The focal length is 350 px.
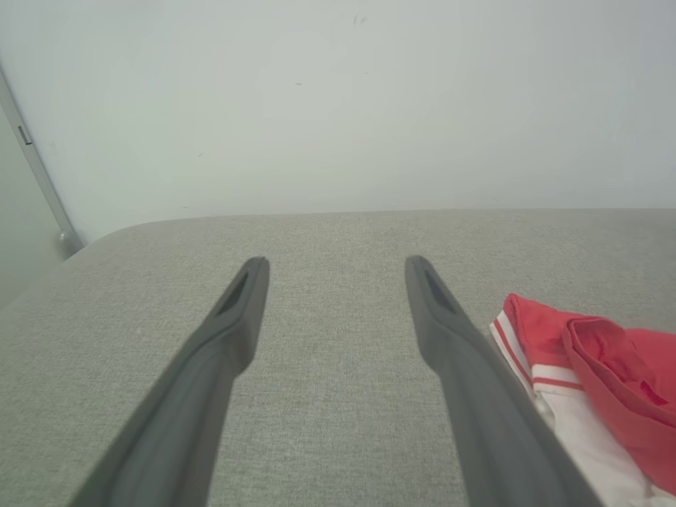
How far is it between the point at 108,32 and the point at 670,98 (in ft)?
3.317

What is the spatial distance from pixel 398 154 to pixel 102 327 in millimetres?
542

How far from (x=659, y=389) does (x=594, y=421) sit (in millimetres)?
38

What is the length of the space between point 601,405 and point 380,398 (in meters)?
0.126

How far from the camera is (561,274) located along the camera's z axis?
1.070 ft

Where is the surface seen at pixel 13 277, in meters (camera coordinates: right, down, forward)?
(-0.646, 0.048, 0.683)

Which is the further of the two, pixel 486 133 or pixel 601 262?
pixel 486 133

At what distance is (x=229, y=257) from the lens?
40.4 cm

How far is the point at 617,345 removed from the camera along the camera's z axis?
0.191 m

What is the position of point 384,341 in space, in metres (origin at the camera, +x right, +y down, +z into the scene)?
(0.037, 0.069, 0.272)

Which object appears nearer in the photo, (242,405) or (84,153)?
(242,405)

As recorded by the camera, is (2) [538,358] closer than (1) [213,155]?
Yes

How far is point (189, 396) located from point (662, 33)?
828mm

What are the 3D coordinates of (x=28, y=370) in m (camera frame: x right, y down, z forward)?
(-0.252, 0.095, 0.280)

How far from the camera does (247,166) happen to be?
699 mm

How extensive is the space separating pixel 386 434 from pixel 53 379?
0.841ft

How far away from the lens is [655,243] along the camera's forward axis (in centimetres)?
36.6

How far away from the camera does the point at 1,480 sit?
20.5 centimetres

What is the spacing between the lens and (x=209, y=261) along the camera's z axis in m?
0.399

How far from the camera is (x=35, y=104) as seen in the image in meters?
0.667

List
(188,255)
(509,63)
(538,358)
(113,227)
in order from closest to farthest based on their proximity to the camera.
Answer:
(538,358) → (188,255) → (509,63) → (113,227)

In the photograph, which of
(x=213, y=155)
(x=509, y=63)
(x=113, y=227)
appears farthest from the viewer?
(x=113, y=227)

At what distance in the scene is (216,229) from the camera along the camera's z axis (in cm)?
48.3
